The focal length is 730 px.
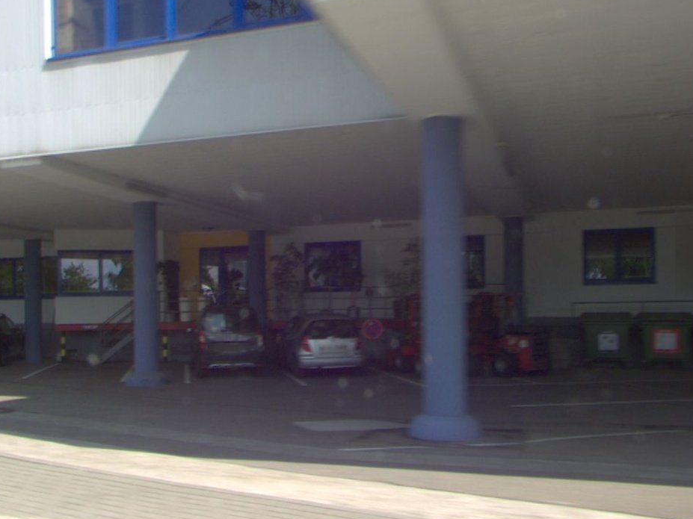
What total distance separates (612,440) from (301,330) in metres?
9.84

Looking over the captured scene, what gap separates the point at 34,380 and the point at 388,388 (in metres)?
9.29

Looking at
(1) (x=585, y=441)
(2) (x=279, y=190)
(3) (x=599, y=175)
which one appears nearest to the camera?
(1) (x=585, y=441)

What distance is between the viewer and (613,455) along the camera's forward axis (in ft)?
27.3

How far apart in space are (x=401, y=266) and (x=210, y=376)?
299 inches

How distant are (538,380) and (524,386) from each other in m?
1.40

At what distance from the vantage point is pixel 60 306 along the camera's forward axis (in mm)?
24503

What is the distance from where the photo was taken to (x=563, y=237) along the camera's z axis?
73.5 feet

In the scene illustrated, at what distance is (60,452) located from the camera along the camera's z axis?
26.5 ft

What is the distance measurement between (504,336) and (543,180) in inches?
159

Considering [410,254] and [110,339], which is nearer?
[410,254]

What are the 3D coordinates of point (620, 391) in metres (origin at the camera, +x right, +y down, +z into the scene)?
(5.66, 2.64, 15.25)

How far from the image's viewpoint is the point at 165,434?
9.69 metres

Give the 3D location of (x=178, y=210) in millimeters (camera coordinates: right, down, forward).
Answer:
(-4289, -1179, 18618)

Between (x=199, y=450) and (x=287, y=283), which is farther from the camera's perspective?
(x=287, y=283)

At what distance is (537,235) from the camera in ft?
74.3

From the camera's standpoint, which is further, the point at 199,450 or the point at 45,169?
the point at 45,169

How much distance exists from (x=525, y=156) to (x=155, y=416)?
810cm

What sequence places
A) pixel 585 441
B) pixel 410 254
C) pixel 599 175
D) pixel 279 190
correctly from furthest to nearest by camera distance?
pixel 410 254 > pixel 279 190 > pixel 599 175 > pixel 585 441

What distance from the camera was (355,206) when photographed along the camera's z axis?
794 inches

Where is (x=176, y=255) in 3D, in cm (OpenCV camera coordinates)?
(-607, -15, 2609)

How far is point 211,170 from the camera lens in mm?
14928

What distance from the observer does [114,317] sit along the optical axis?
81.2 ft
